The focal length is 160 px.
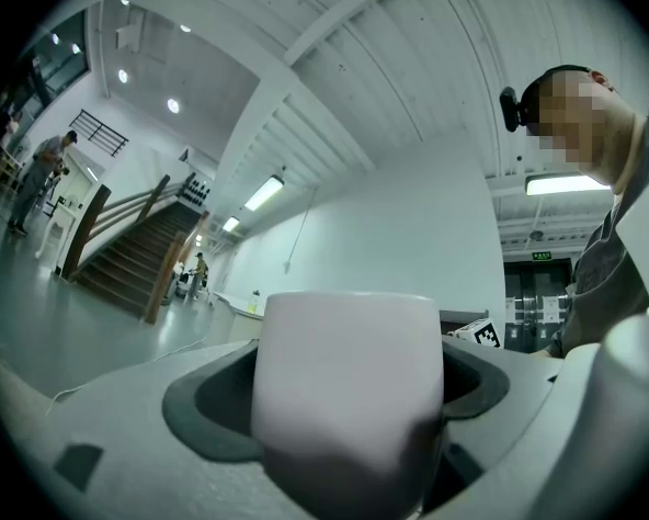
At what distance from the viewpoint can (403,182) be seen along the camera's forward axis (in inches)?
47.12

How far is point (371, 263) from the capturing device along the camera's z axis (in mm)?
1138

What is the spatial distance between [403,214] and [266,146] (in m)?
1.919

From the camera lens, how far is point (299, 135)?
162.4 cm

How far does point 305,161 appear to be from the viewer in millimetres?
1969

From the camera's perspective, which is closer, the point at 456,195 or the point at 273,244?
the point at 456,195

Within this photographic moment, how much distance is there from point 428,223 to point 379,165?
3.193 feet

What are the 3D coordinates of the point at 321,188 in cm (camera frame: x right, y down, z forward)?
(-4.8, -101.7, 223.0)

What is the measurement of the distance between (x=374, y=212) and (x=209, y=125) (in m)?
6.400

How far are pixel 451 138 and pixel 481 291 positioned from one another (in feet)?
4.274

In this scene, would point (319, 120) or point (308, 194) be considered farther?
point (308, 194)

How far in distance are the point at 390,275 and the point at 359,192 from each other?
38.68 inches

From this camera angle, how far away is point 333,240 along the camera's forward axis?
5.077ft

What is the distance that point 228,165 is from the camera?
2.032 meters

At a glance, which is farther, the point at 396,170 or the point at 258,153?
the point at 258,153

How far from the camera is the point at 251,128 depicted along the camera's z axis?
1443 millimetres

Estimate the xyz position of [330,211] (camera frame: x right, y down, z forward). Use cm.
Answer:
(6.4, -54.8, 180.7)

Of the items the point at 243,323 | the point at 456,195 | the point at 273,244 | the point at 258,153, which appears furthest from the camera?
the point at 273,244

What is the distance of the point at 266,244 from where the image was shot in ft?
9.382

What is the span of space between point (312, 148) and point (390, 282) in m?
1.759

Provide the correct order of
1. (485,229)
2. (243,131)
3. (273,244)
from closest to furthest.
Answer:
(485,229), (243,131), (273,244)

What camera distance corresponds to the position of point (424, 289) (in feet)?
2.629

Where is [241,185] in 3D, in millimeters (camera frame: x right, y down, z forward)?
(-1570, -1379, 2815)
